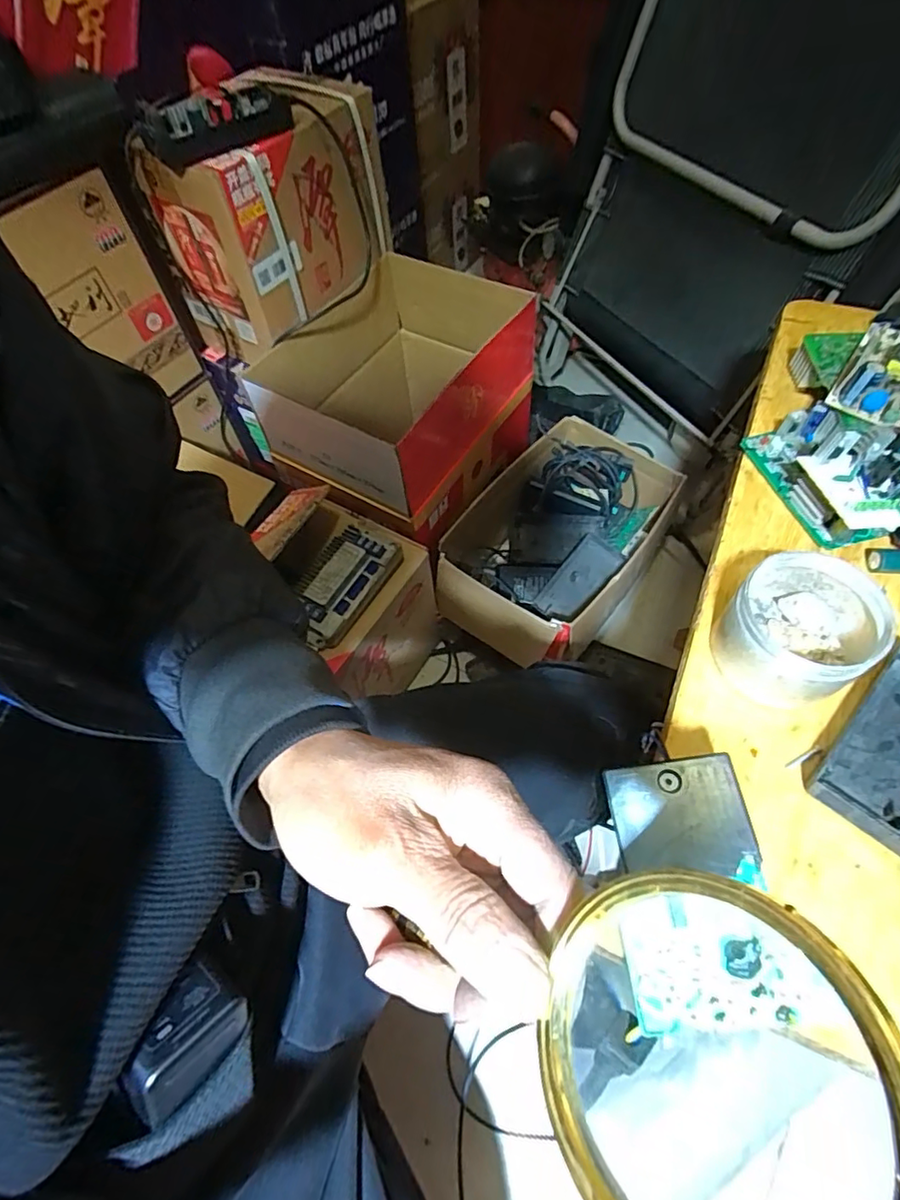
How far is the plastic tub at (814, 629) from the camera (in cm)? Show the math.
Endpoints: (710, 635), (896, 635)
True span ≈ 11.9 cm
Apparent span = 896 - 710 = 186 px
Focal length ≈ 550 px
Distance = focal length × true span / apparent span = 550 × 11.9 / 186 = 35.2 cm
